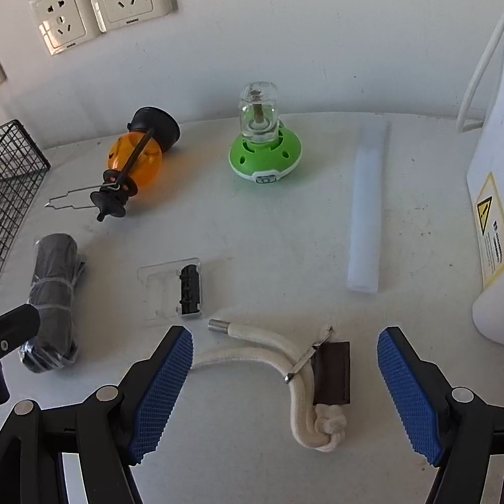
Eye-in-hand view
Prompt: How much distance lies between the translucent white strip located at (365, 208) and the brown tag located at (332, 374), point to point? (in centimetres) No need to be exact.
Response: About 13 centimetres apart.

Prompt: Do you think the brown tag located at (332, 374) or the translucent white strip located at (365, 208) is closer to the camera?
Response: That would be the brown tag.

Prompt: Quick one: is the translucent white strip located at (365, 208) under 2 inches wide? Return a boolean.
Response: true

